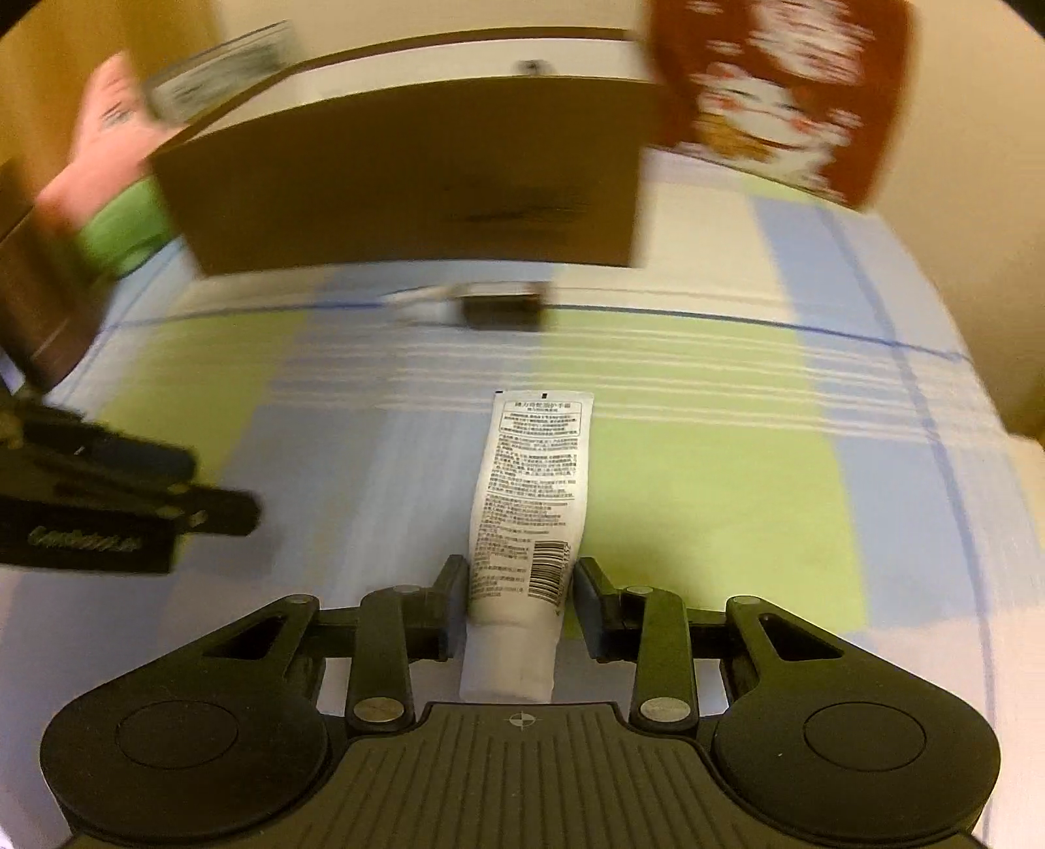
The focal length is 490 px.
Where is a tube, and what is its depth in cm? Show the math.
Pixel: (530, 496)
Edge pixels: (469, 542), (578, 552)
Size in pixels = sqrt((578 - 469)^2 + (552 - 542)^2) = 109 px
Real size ≈ 3.3 cm
Distance from the camera = focal length * real size / size in pixels = 490 * 3.3 / 109 = 14.8 cm
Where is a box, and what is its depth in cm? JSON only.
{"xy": [405, 176], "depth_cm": 24.0}
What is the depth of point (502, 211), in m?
0.26
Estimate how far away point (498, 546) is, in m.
0.15
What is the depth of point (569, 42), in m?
0.33
